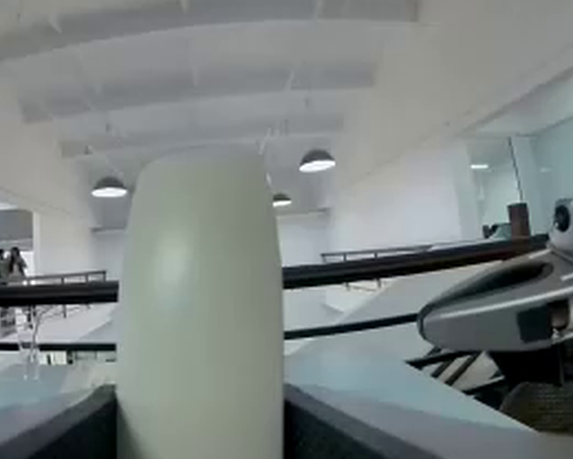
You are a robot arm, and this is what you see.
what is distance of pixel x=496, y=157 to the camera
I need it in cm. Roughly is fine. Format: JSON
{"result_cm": 488}
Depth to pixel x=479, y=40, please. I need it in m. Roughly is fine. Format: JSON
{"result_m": 3.23}
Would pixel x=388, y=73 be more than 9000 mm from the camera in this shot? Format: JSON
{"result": false}
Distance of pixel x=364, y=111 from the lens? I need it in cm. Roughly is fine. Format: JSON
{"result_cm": 565}
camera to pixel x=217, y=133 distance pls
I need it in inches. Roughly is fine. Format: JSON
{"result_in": 231}
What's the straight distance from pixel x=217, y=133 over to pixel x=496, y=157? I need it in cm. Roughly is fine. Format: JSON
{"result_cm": 462}
